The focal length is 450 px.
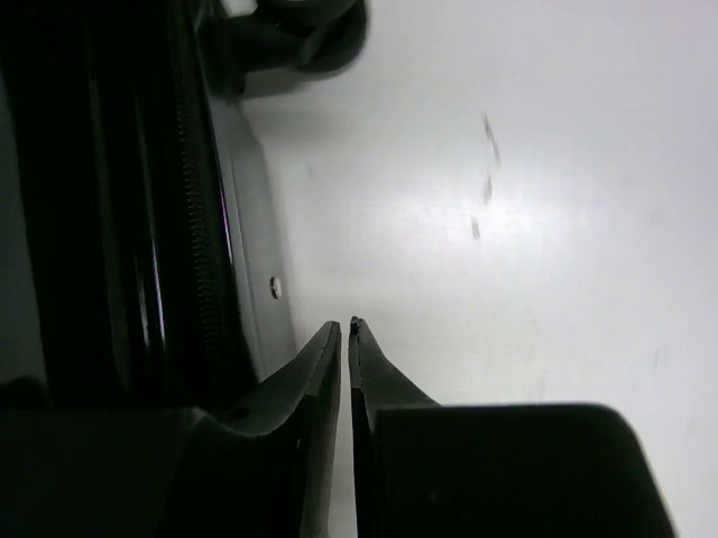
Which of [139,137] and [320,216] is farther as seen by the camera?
[320,216]

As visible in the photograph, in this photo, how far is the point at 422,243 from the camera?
23.2 centimetres

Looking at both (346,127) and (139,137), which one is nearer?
(139,137)

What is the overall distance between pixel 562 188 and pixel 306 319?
0.150m

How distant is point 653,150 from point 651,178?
0.57 inches

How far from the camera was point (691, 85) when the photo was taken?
22.6 centimetres

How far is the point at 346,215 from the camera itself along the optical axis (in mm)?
234

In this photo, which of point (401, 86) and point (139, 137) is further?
point (401, 86)

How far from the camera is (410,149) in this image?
0.232 metres

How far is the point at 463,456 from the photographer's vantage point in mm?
31

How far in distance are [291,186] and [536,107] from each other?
13.5cm

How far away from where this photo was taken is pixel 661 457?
0.229 metres

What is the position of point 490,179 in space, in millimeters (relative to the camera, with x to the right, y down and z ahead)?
(67, -48, 230)

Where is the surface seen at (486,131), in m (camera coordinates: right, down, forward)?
(0.065, -0.073, 0.230)

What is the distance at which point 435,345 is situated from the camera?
23.3cm

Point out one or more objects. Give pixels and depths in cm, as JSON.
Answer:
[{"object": "wheel", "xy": [297, 33], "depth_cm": 17.4}]

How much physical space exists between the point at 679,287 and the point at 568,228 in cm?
6.6

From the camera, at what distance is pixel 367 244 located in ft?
0.766
